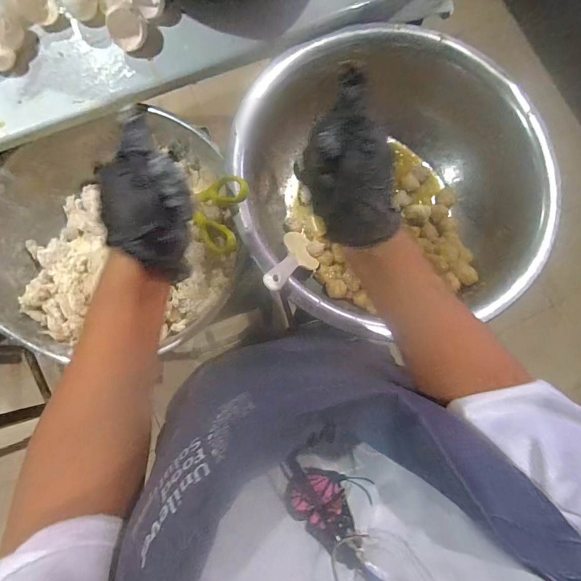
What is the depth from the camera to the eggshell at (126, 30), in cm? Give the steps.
Opposite edges: (111, 6), (140, 48)
True size across the view ≈ 5.6 cm
Size in the image = √((140 − 111)² + (48 − 6)²) = 51 px
Focal length ≈ 340 px
Distance from the camera = focal length × true size ÷ size in the image = 340 × 5.6 ÷ 51 = 37.3 cm
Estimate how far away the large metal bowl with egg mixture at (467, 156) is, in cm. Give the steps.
Opposite edges: (230, 171), (558, 171)
True size across the view ≈ 45.1 cm
Size in the image = 558 − 230 = 328 px
Distance from the camera = focal length × true size ÷ size in the image = 340 × 45.1 ÷ 328 = 46.8 cm
